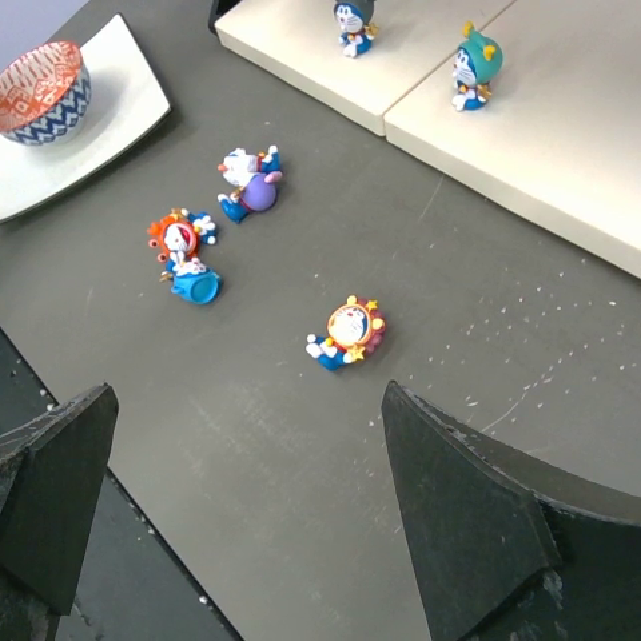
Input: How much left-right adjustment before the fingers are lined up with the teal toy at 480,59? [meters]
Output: 0.137 m to the right
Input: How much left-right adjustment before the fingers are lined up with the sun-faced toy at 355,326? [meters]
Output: 0.059 m to the right
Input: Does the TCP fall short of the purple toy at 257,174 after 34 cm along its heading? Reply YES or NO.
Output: NO
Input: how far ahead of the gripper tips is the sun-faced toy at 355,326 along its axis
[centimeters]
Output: Roughly 11.7 cm
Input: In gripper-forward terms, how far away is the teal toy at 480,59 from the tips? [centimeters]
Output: Roughly 24.4 cm
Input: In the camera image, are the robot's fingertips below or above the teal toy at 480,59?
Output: Below
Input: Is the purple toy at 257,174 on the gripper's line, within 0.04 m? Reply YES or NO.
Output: NO
